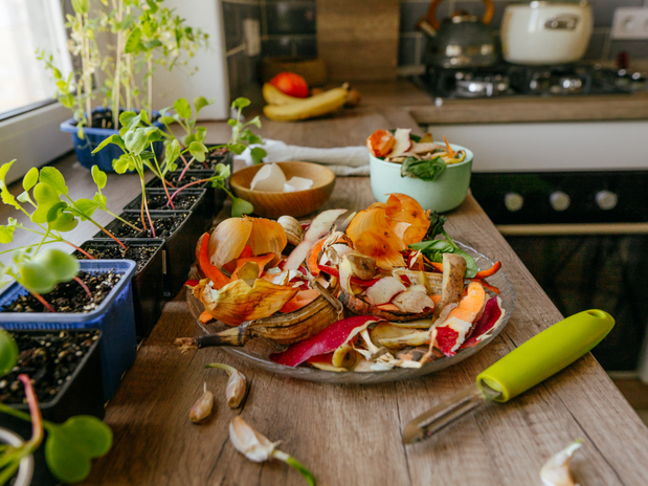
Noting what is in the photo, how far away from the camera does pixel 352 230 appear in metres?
0.58

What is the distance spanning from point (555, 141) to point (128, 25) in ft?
3.89

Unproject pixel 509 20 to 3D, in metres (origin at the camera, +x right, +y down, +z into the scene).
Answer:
(0.66, -0.79, 1.80)

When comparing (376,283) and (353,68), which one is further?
(353,68)

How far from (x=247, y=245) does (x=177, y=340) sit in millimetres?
182

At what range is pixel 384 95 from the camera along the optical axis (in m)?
1.69

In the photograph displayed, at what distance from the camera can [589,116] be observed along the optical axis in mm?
1429

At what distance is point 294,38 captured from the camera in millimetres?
2088

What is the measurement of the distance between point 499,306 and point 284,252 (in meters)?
0.27

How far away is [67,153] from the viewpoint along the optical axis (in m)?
1.18

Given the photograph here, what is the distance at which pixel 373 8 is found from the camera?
192 centimetres

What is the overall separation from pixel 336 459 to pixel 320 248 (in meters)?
0.25

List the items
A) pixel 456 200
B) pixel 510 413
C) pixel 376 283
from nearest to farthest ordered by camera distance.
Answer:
pixel 510 413 → pixel 376 283 → pixel 456 200

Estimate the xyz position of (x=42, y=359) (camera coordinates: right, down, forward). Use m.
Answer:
(-0.21, 0.09, 0.38)

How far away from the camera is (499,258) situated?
0.68 metres

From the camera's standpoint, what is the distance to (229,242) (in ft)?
1.90

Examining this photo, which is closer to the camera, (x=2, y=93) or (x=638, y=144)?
(x=2, y=93)

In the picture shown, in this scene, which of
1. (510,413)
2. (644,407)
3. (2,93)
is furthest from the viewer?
(644,407)

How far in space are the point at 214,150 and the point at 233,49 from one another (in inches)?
30.9

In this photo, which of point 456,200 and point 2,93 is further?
point 2,93

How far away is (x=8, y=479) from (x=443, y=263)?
1.36 ft

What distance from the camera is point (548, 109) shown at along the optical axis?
1.43 meters

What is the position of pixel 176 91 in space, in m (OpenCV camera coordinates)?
(-0.42, -0.43, 1.44)
